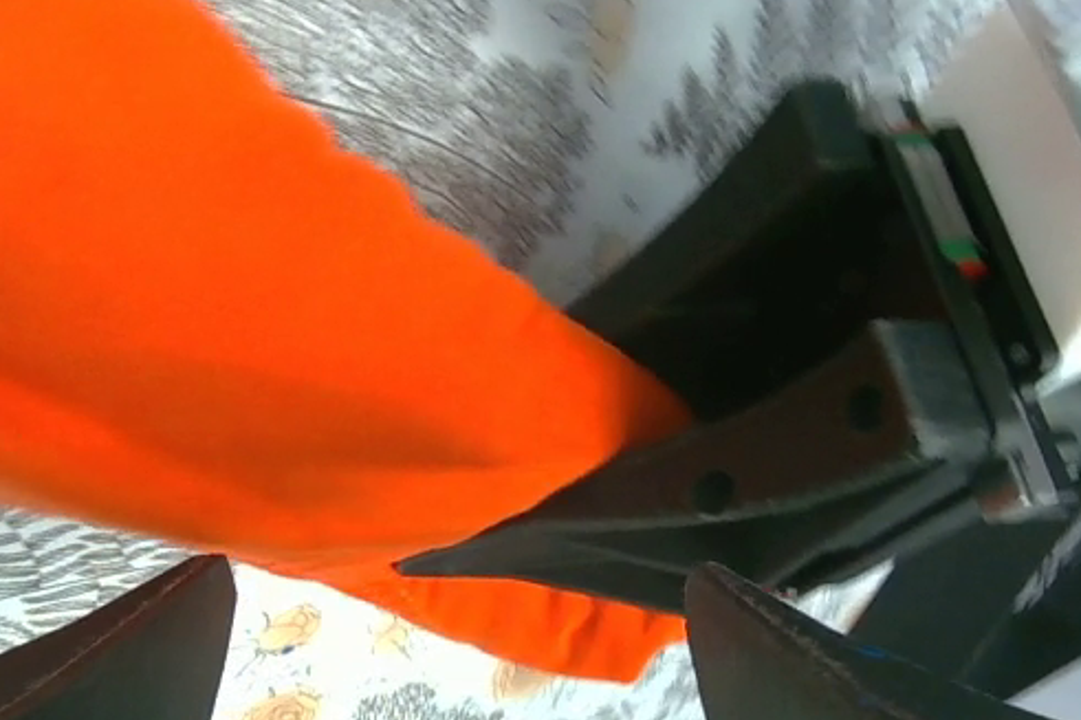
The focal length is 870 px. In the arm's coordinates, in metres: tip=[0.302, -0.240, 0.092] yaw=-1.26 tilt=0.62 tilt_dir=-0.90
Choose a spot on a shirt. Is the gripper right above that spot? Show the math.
Shirt: at (172, 315)
Going straight down, the gripper lands at: (280, 387)
Gap right in the picture ≈ -0.031 m
Gap up in the picture ≈ 0.050 m
Picture right, in the arm's axes = (cos(yaw), sin(yaw)) = (cos(-1.26), sin(-1.26)) = (0.306, -0.952)
Picture up, in the arm's axes = (-sin(yaw), cos(yaw)) = (0.952, 0.306)
Move = gap right · picture right + gap up · picture up = -0.031 · (0.306, -0.952) + 0.050 · (0.952, 0.306) = (0.038, 0.045) m
Goal = tip + move = (0.302, -0.240) + (0.038, 0.045) = (0.340, -0.195) m
Distance to move = √(0.038² + 0.045²) = 0.059 m
Lined up (within 0.02 m)? 0.059 ≥ 0.02, so no
